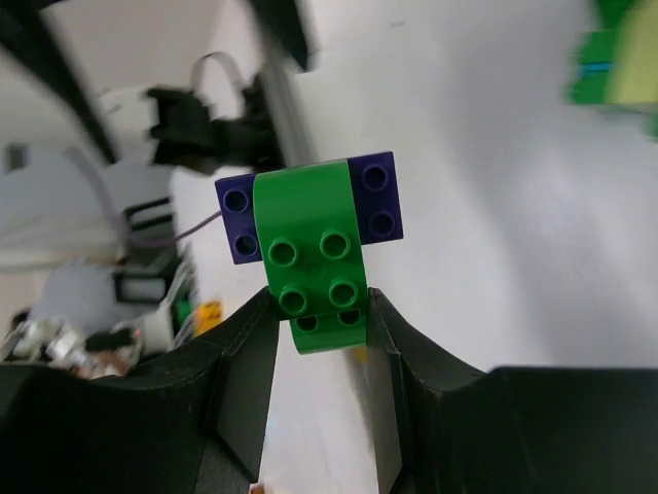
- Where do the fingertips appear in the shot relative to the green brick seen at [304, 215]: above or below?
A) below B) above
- A
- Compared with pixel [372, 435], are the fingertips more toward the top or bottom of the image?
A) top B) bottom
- A
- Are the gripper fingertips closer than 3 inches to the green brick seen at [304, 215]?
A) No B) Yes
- B
